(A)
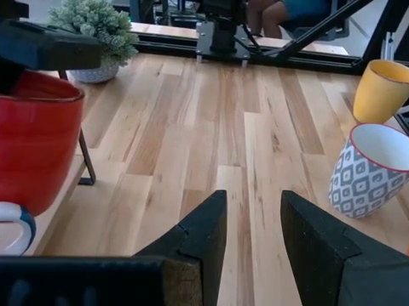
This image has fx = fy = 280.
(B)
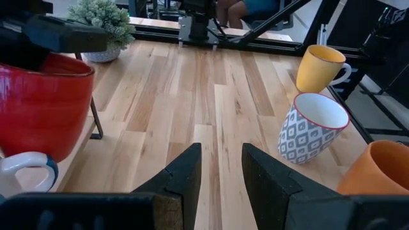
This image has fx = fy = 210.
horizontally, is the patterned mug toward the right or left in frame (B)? Right
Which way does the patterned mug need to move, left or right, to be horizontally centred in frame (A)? Left
